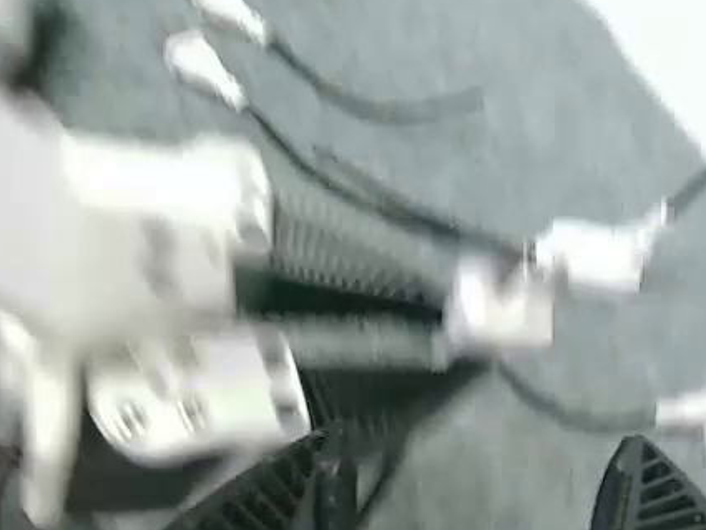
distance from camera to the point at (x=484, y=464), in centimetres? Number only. 32.4
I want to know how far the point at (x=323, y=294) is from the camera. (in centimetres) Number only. 17.5
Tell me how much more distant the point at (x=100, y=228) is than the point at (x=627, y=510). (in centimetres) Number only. 2.8
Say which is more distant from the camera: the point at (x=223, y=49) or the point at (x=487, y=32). point at (x=487, y=32)
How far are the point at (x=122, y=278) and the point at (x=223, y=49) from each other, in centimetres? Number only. 29.3
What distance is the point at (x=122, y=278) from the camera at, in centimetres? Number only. 13.2
